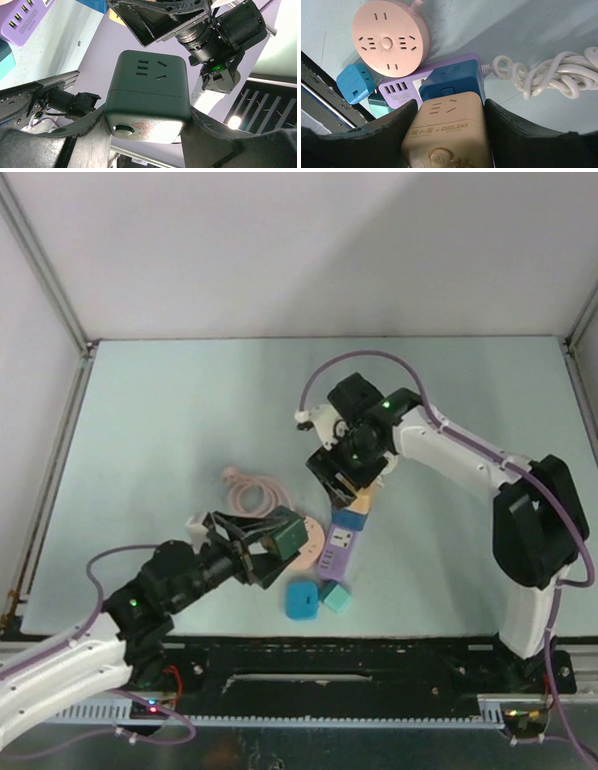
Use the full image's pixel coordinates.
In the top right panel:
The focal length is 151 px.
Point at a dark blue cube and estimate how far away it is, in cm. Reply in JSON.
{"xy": [451, 79], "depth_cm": 14.0}
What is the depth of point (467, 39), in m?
0.205
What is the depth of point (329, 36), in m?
0.241
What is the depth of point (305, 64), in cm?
27.8
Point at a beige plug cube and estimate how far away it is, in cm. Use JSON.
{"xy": [448, 129], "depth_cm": 9.4}
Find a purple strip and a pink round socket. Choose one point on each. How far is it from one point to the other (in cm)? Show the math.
Purple strip: pixel (402, 87), depth: about 22.7 cm
Pink round socket: pixel (390, 38), depth: about 19.3 cm
Offset across the image: about 6.4 cm
Depth offset = 22.7 - 19.3 = 3.4 cm
Distance = sqrt(offset across the image^2 + depth offset^2) = sqrt(6.4^2 + 3.4^2) = 7.2 cm
